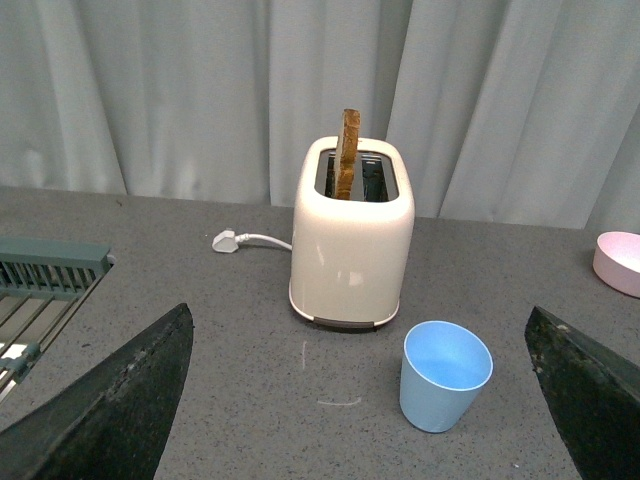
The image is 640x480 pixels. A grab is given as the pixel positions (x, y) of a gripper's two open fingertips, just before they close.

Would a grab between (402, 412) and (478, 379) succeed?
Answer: No

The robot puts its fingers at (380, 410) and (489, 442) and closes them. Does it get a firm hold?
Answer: No

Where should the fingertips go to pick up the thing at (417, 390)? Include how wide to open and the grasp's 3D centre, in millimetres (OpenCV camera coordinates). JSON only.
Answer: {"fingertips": [[395, 351], [491, 391]], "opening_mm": 90, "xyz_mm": [113, 116, 368]}

